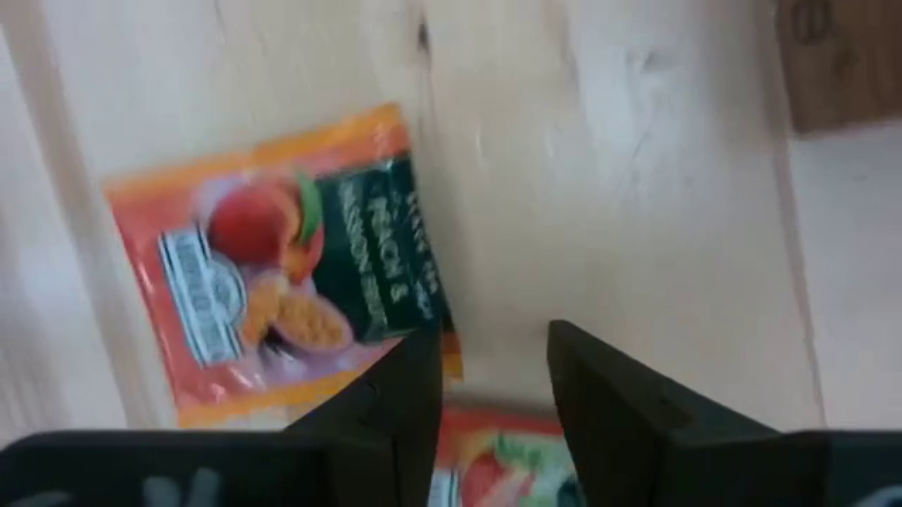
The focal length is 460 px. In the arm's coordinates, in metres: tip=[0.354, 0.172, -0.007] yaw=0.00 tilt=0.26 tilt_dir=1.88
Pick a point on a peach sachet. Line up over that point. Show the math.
Peach sachet: at (289, 271)
Spot straight below the gripper: (496, 330)
Error right in the picture: about -0.050 m
Error up in the picture: about 0.015 m
Picture right, in the arm's axes = (cos(yaw), sin(yaw)) = (cos(0.00), sin(0.00)) = (1.000, 0.000)
Picture up, in the arm's axes = (-sin(yaw), cos(yaw)) = (0.000, 1.000)
Move = error right * picture right + error up * picture up = -0.050 * (1.000, 0.000) + 0.015 * (0.000, 1.000) = (-0.050, 0.015) m
New position = tip + move = (0.354, 0.172) + (-0.050, 0.015) = (0.304, 0.187) m
Length of the move = sqrt((-0.050)^2 + 0.015^2) = 0.052 m
Already lined up (within 0.02 m)? 0.052 >= 0.02, so no
